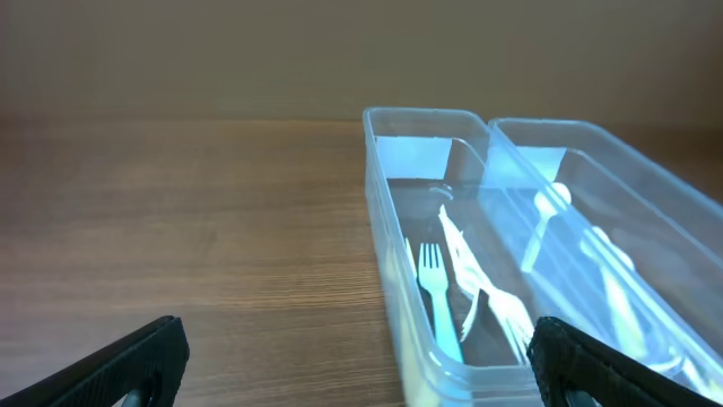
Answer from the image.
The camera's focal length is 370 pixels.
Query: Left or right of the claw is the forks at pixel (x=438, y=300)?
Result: right
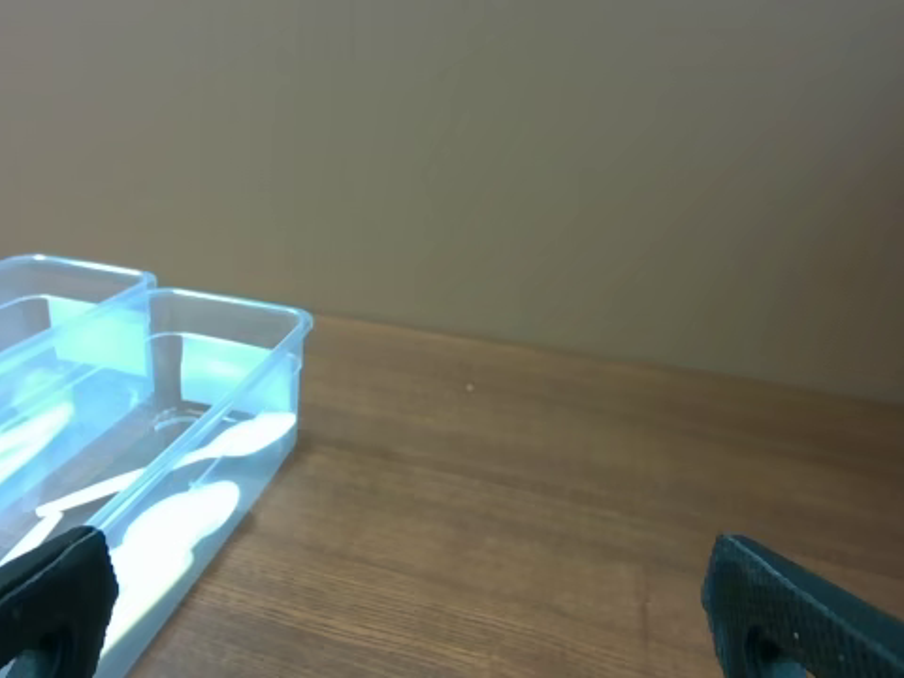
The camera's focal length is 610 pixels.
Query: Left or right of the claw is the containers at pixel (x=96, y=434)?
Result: left
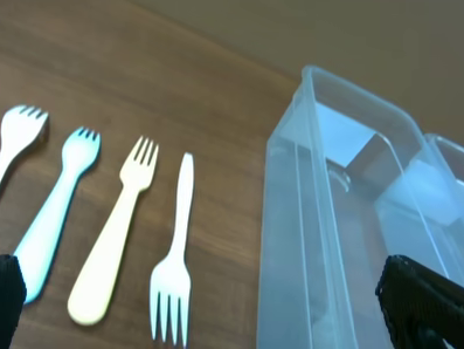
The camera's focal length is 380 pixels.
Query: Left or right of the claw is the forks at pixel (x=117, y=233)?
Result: left
